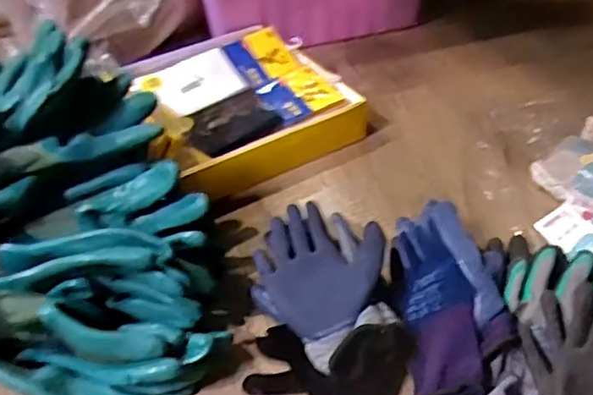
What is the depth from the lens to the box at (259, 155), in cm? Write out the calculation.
Edge pixels: (156, 151), (346, 84)
Real size across the view ≈ 26.5 cm
Size in pixels = √((346 − 156)² + (151 − 84)²) = 201 px
Focal length ≈ 620 px
Distance from the camera = focal length × real size / size in pixels = 620 × 26.5 / 201 = 81.7 cm
